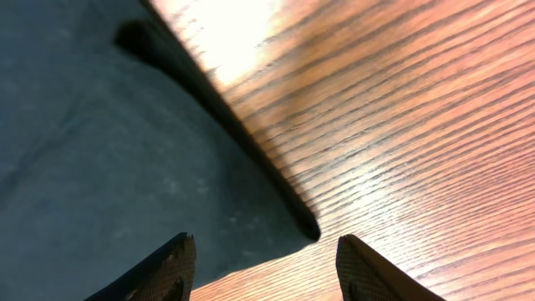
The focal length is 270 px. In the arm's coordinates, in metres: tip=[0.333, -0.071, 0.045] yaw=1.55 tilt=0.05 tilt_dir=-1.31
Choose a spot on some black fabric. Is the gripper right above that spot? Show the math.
Black fabric: pixel (127, 172)
Going straight down, the gripper lands at: (270, 172)
Gap right in the picture ≈ -0.080 m
Gap up in the picture ≈ -0.005 m
Picture right, in the arm's axes = (cos(yaw), sin(yaw)) = (cos(1.55), sin(1.55)) = (0.021, 1.000)
Picture up, in the arm's axes = (-sin(yaw), cos(yaw)) = (-1.000, 0.021)
Move = gap right * picture right + gap up * picture up = -0.080 * (0.021, 1.000) + (-0.005) * (-1.000, 0.021) = (0.003, -0.080) m
Goal = tip + move = (0.333, -0.071) + (0.003, -0.080) = (0.336, -0.151) m
Length of the move = sqrt(0.003^2 + (-0.080)^2) = 0.080 m
Lined up (within 0.02 m)? 0.080 >= 0.02, so no
